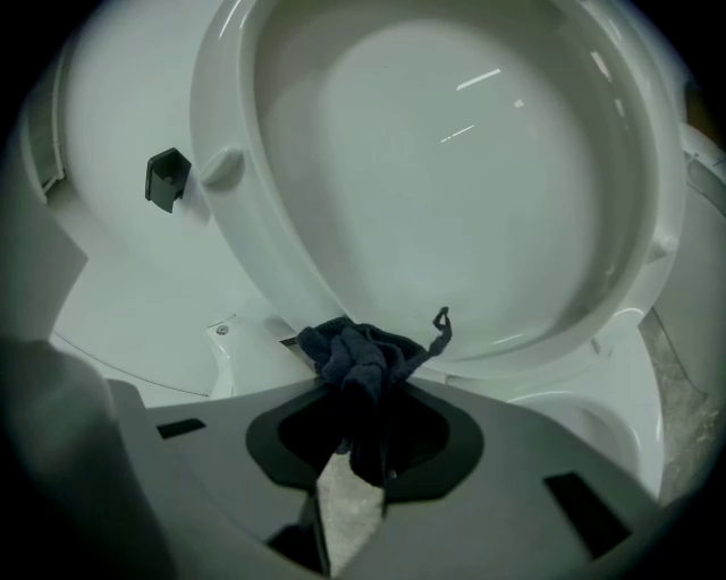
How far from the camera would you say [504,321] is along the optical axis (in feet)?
0.481

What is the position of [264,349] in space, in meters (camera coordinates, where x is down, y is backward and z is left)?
(0.260, -0.680, 0.455)

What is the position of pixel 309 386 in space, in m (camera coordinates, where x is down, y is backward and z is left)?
(0.051, -0.082, 0.031)

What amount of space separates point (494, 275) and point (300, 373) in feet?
2.982

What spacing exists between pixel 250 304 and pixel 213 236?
451 mm

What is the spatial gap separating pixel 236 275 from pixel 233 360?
0.378m

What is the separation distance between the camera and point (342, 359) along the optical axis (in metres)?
0.098

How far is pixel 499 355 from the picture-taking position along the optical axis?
0.524ft

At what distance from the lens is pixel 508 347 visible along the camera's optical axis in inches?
6.13

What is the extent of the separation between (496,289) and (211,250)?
2.971ft

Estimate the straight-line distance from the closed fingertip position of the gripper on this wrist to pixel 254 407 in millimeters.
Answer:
65

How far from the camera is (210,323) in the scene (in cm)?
89.2

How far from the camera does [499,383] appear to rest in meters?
0.149

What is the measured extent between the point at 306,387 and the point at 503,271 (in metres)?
0.171

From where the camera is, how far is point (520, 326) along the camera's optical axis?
145 millimetres

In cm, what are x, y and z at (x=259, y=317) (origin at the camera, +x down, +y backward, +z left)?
(16.8, -98.2, 68.4)

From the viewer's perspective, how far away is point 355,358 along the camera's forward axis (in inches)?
3.85

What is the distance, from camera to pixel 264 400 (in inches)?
2.45

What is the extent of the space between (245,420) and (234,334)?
766mm
